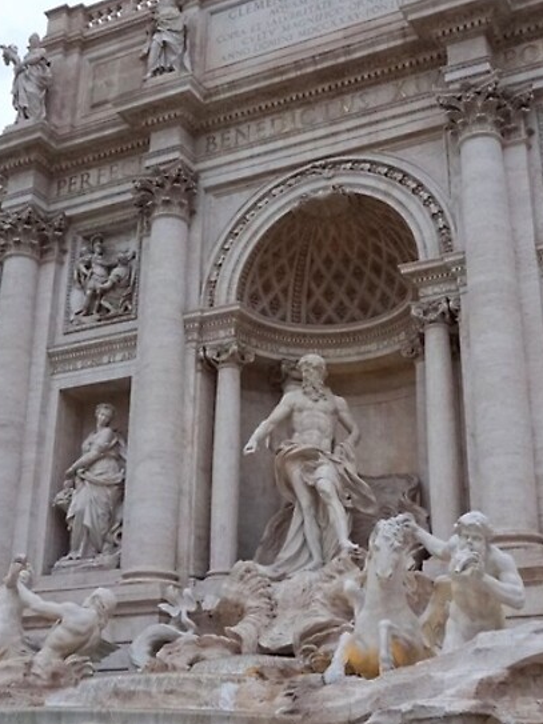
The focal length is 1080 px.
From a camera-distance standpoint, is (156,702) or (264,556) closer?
(156,702)

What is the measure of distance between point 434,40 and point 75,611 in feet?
34.0

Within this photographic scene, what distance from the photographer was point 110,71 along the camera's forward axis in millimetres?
21574

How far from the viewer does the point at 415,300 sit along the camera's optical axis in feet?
54.8

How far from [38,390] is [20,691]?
824cm

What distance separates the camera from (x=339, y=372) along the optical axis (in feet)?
62.0

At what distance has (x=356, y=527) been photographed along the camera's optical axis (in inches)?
655

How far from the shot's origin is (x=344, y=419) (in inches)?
661

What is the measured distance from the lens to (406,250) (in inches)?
705

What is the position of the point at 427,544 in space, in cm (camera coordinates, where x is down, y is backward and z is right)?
(183, -1082, 157)

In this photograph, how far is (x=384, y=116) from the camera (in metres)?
17.7

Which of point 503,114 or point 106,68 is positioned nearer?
point 503,114

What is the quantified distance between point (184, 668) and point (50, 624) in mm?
4990

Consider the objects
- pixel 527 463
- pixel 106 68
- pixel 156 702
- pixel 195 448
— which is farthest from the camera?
pixel 106 68

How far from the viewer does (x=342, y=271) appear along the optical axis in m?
19.1

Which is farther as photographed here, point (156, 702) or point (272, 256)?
point (272, 256)

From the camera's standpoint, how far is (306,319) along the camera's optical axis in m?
19.1

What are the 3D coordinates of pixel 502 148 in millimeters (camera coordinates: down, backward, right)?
(-3283, -16445, 3549)

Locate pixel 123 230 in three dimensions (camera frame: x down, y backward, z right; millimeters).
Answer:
(-2493, -20318, -2790)

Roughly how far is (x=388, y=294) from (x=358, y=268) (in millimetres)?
757

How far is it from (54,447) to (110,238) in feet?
13.7

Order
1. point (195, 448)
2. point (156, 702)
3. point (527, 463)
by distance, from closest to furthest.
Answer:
point (156, 702), point (527, 463), point (195, 448)

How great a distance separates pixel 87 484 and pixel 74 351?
8.31ft
